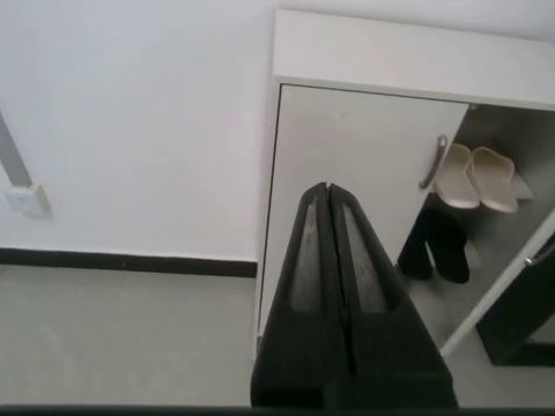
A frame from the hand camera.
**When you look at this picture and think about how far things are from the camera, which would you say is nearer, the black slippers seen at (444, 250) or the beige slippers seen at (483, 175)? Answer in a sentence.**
The beige slippers is in front.

